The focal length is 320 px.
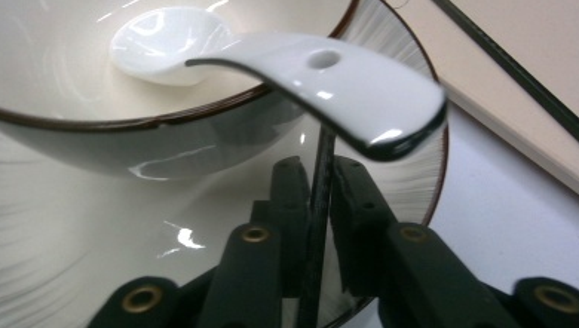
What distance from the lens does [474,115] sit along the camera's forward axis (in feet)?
0.498

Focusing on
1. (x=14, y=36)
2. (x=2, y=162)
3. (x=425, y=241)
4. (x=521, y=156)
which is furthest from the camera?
(x=521, y=156)

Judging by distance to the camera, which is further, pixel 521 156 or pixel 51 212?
pixel 521 156

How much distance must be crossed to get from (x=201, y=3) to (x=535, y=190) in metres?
0.164

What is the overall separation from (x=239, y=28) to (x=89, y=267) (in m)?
0.105

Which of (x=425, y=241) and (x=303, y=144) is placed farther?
(x=303, y=144)

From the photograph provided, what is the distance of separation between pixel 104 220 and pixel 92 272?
18 mm

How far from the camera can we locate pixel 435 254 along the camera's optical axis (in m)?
0.061

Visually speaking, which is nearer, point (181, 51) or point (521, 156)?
point (181, 51)

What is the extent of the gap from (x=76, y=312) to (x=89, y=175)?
49mm

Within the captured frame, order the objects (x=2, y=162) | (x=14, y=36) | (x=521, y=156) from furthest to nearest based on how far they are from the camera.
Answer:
(x=521, y=156)
(x=2, y=162)
(x=14, y=36)

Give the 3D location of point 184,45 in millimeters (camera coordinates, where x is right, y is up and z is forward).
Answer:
(-41, 47, 125)

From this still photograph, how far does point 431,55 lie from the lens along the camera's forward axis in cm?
17.1

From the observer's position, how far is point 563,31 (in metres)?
0.187

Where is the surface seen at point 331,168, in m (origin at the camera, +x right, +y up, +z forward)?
(0.012, -0.001, 0.092)

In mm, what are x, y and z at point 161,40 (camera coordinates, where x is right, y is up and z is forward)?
(-51, 49, 125)

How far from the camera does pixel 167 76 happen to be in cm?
11.8

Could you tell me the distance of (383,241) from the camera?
68 millimetres

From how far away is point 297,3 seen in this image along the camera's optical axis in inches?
4.45

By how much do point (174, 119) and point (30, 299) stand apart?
8.9 cm

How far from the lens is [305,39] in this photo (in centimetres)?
6.3

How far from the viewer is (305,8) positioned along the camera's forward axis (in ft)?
0.361

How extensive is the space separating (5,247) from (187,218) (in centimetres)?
5.9
